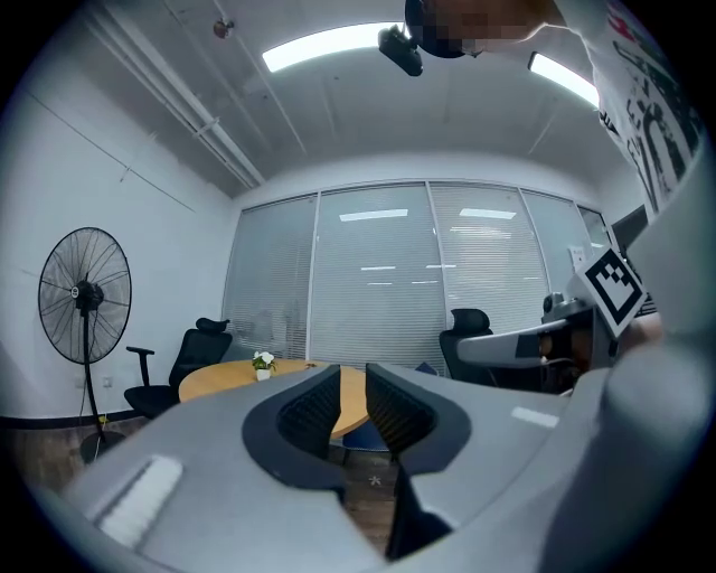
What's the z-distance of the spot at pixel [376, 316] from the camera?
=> Approximately 1.31 metres.
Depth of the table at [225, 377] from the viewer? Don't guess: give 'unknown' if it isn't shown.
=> Approximately 0.68 metres.
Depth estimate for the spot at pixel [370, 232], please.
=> Approximately 1.47 metres.
